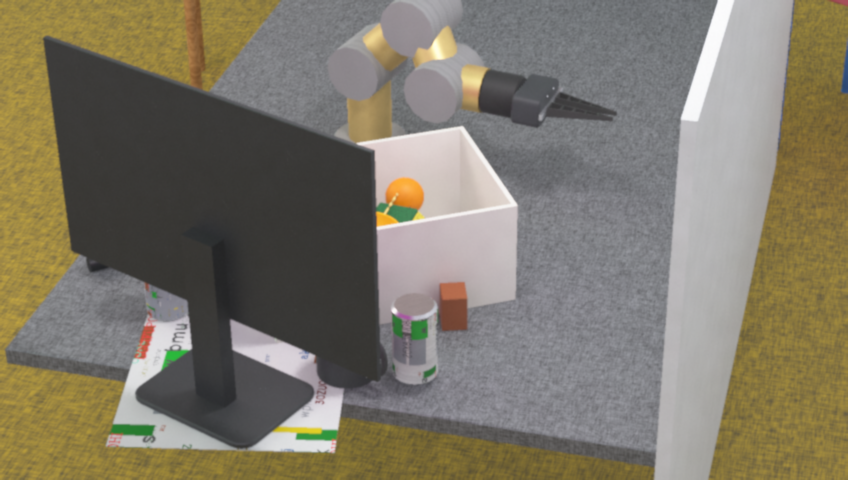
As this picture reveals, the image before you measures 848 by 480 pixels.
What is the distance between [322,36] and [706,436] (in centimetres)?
110.6

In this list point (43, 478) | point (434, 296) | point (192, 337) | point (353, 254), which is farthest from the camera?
point (43, 478)

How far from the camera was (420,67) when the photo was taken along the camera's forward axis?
9.762 ft

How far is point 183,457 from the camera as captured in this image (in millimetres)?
3489

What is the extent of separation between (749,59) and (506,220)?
543mm

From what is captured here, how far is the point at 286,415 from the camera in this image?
2574 mm

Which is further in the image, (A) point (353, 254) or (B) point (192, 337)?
(B) point (192, 337)

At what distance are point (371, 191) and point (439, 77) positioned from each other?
73.9 centimetres

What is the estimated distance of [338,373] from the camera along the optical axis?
2.627 m

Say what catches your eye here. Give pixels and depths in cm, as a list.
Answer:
- block (453, 306): 273.8 cm
- monitor (220, 232): 246.2 cm

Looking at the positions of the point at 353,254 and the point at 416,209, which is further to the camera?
the point at 416,209

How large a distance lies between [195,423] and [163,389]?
0.317 ft

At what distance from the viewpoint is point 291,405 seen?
2591 millimetres

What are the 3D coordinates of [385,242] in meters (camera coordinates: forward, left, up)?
(2.702, 0.057, -0.004)

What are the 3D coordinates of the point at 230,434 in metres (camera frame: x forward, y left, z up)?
(2.537, 0.269, -0.270)

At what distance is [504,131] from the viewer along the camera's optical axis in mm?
3287

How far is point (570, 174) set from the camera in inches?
124.22

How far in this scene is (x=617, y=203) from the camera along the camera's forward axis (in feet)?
10.079
